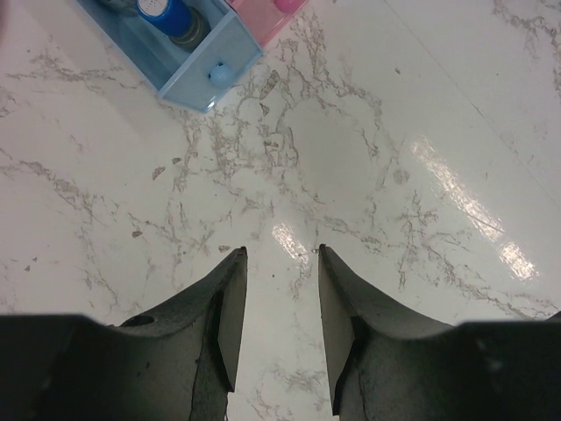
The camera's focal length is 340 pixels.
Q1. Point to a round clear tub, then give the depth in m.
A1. This photo doesn't show any round clear tub.

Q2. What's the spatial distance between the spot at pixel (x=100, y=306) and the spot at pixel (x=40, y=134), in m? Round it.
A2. about 0.18 m

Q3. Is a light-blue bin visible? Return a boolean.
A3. true

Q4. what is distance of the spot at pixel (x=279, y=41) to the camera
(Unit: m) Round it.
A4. about 0.29 m

